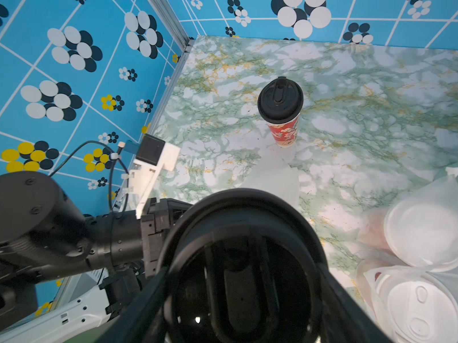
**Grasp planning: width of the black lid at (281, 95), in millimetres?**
87

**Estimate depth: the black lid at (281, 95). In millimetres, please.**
363

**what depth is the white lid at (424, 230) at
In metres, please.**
0.244

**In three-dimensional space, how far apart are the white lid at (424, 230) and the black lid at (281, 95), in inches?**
11.0

